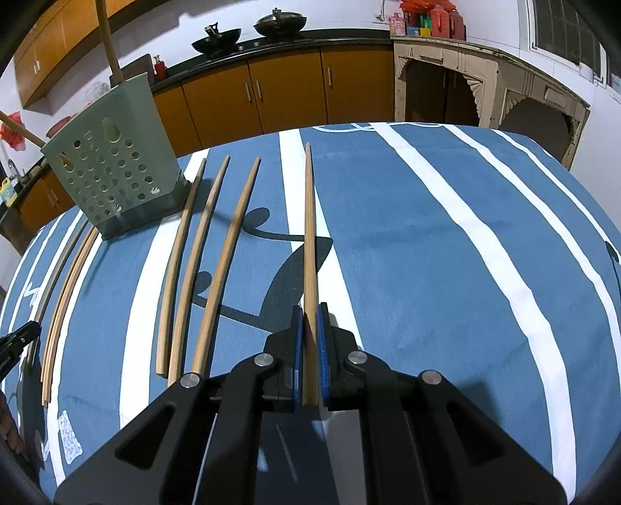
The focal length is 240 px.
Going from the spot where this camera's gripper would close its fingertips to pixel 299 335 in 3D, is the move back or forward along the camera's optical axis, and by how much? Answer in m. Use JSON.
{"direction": "back", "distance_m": 0.032}

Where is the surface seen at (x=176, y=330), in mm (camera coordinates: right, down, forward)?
(-83, 49, 127)

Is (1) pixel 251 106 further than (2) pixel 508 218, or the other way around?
(1) pixel 251 106

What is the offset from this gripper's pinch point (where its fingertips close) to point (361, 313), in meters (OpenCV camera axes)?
(0.028, -0.002, 0.001)

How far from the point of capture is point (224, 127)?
1.181 metres

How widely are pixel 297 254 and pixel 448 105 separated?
5.383ft

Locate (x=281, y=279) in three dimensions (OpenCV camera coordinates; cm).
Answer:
(-1.8, 1.7, 15.1)

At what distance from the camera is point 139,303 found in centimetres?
14.8

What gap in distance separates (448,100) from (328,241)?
1.611m

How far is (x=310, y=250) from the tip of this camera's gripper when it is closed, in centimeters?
4.8

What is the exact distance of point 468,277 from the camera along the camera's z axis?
13.4cm

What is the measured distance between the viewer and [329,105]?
1169mm

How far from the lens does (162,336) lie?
12.4 cm

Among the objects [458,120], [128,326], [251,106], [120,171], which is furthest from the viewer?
[458,120]

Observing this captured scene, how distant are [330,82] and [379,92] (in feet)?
0.956

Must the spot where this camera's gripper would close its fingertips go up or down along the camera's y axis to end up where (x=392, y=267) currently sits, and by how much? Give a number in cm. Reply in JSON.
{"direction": "up", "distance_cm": 2.7}

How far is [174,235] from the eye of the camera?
0.194m

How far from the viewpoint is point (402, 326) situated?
0.122 metres

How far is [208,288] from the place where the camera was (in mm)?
152

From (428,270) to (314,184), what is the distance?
0.128 meters

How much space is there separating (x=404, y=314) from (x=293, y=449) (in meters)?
0.095

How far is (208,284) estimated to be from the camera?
15.4 centimetres

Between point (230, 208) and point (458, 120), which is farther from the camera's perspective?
point (458, 120)

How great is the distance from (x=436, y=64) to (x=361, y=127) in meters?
0.767

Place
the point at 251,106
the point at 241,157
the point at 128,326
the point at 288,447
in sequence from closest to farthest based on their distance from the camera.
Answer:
the point at 288,447 < the point at 128,326 < the point at 241,157 < the point at 251,106

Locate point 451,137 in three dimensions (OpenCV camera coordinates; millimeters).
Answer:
(208, -169, 278)

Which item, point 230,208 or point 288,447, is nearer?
point 288,447
